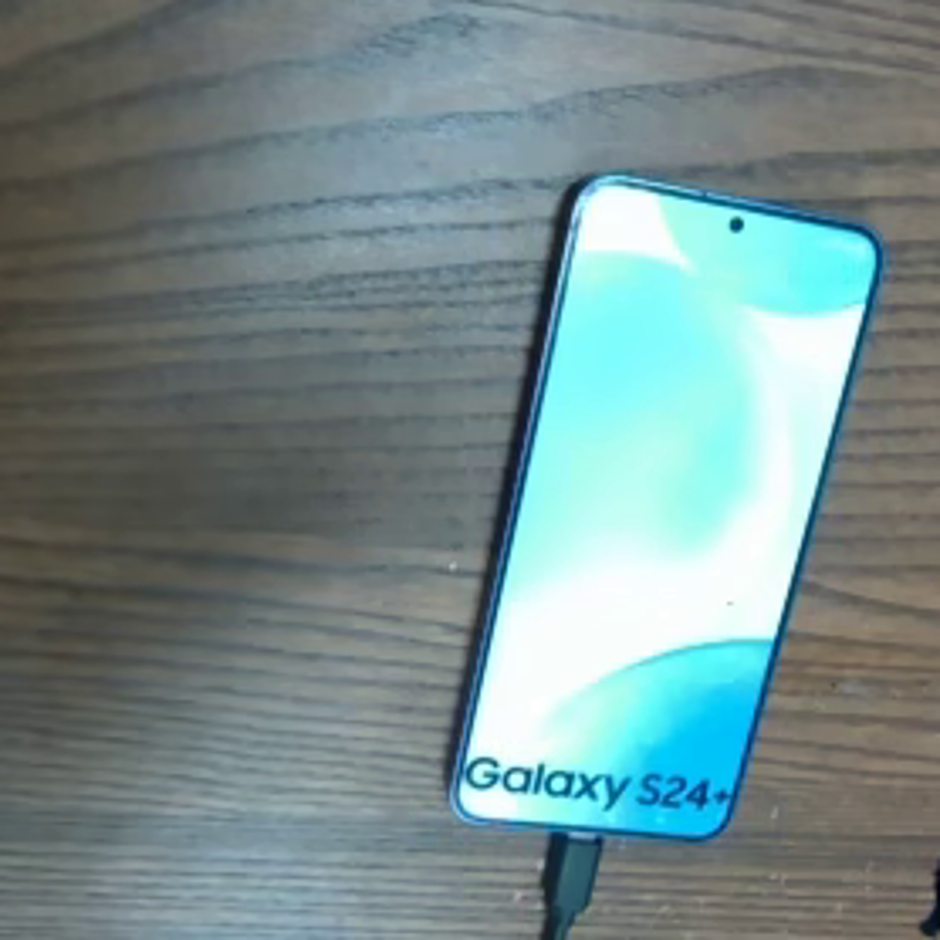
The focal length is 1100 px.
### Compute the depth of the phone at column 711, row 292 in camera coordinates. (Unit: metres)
0.25 metres

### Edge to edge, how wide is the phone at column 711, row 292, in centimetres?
7 centimetres

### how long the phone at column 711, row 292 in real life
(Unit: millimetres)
156 millimetres

